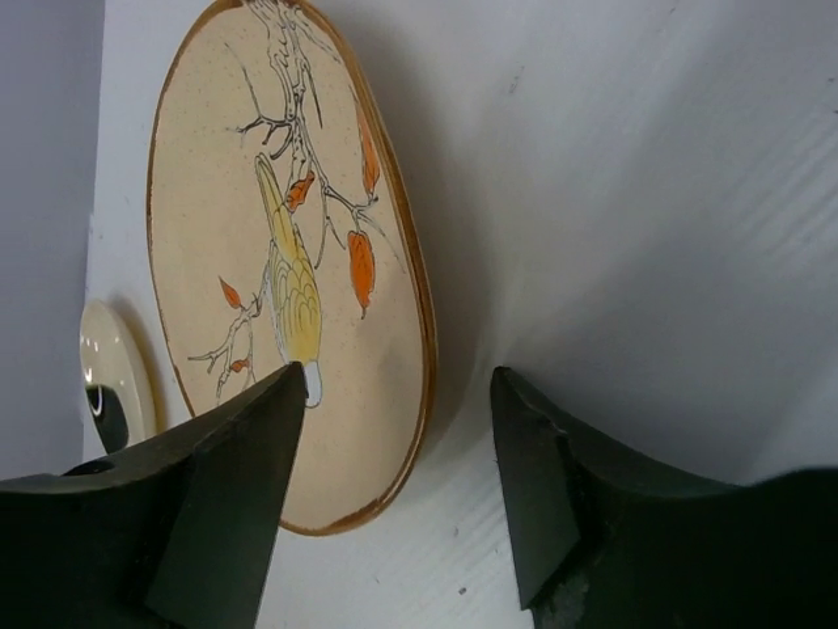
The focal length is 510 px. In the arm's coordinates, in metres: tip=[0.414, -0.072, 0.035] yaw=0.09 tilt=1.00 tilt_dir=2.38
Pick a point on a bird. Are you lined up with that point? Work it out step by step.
Bird: pixel (292, 294)
Spot straight below the gripper: (449, 365)
Error right in the picture ≈ -0.076 m
Error up in the picture ≈ 0.016 m
Picture right, in the arm's axes = (cos(yaw), sin(yaw)) = (cos(0.09), sin(0.09)) = (0.996, 0.090)
Picture up, in the arm's axes = (-sin(yaw), cos(yaw)) = (-0.090, 0.996)
Move = error right × picture right + error up × picture up = -0.076 × (0.996, 0.090) + 0.016 × (-0.090, 0.996) = (-0.077, 0.009) m
Target = tip + move = (0.414, -0.072) + (-0.077, 0.009) = (0.337, -0.063) m
Distance to move = √((-0.077)² + 0.009²) = 0.078 m
Lined up (within 0.02 m)? 0.078 ≥ 0.02, so no
